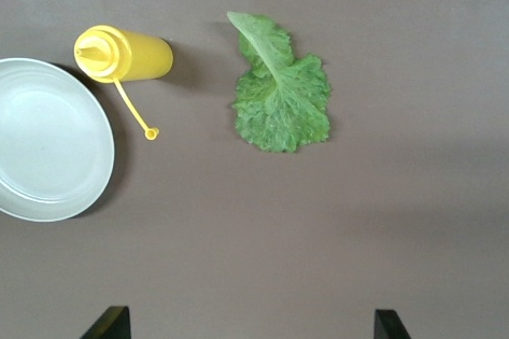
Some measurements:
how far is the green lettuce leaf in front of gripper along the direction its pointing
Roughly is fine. 321mm.
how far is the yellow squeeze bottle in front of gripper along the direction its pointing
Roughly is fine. 196mm.
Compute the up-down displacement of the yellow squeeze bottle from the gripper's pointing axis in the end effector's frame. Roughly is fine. Up 131mm.
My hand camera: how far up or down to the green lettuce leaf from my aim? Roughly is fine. Up 105mm.
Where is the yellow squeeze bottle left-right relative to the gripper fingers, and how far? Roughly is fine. Left 127mm.
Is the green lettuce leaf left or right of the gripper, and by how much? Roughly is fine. Right 13mm.
